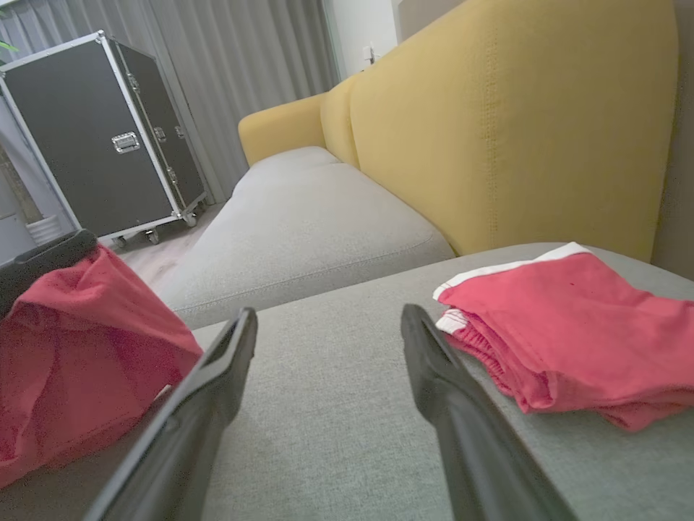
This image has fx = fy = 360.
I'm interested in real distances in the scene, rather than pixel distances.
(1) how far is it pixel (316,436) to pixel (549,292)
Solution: Roughly 19.0 cm
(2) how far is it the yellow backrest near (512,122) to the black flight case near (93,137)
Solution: Roughly 255.8 cm
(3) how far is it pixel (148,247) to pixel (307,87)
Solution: Roughly 198.0 cm
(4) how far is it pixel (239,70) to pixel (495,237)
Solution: Roughly 328.0 cm
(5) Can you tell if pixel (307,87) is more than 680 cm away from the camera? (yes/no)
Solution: No
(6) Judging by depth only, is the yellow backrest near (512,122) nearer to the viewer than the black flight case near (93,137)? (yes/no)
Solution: Yes
